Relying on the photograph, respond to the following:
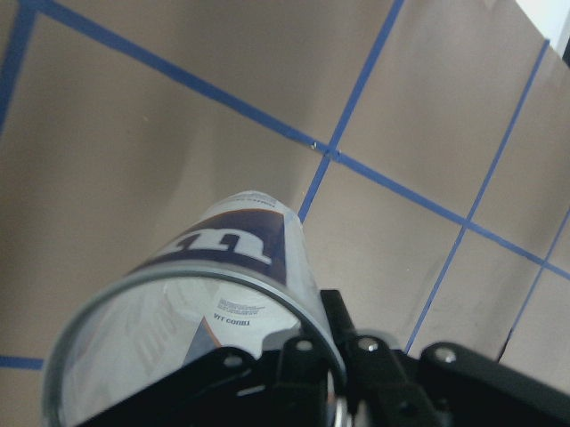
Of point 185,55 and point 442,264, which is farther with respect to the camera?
point 442,264

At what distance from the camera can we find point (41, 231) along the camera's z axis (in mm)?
285

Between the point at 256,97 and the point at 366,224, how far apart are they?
0.182 m

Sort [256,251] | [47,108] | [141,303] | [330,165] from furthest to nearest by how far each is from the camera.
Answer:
[330,165] > [47,108] > [141,303] > [256,251]

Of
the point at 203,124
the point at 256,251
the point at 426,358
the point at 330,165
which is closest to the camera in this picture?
the point at 426,358

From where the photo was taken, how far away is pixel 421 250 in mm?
497

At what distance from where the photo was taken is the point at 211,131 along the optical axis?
324 millimetres

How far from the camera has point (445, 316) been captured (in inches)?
22.21

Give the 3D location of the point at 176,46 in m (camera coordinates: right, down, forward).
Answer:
(-0.081, -0.116, 0.292)

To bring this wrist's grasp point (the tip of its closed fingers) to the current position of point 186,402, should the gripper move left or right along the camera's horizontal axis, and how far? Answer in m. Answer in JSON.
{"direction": "left", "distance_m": 0.037}

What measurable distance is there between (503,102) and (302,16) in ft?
0.952

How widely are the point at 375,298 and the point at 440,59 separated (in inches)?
10.51

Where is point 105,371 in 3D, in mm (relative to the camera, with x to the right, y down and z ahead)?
(-77, 66, 171)

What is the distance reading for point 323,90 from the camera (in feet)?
1.190

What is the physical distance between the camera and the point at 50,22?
252 mm

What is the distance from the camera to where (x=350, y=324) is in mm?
134

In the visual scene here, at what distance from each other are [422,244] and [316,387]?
16.83 inches

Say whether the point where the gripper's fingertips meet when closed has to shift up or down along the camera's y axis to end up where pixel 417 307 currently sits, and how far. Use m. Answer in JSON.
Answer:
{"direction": "down", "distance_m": 0.082}

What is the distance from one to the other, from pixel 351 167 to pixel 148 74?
202mm

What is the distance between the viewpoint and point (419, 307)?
0.528 m

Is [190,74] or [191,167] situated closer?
[190,74]

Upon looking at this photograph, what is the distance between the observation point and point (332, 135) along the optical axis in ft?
1.255

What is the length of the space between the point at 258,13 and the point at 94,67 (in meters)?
0.125

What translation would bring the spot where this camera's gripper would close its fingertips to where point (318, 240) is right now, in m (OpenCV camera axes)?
(0.014, -0.010, 0.253)

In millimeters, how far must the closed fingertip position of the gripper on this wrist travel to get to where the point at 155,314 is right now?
79

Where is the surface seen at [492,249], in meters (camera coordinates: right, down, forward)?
(0.274, 0.052, 0.571)

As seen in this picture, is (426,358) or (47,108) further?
(47,108)
